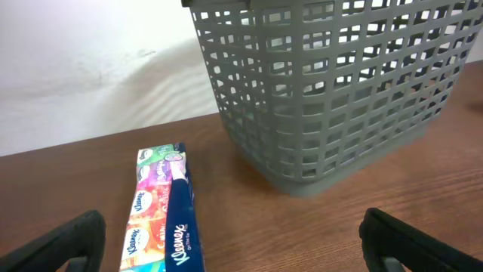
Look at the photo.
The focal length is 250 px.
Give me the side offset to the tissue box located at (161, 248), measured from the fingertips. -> Left: 0.075 meters
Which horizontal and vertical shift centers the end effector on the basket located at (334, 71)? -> Right: 0.088 meters, then up: 0.026 meters
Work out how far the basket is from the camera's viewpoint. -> 0.232 meters
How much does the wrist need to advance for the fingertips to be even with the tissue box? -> 0.090 meters
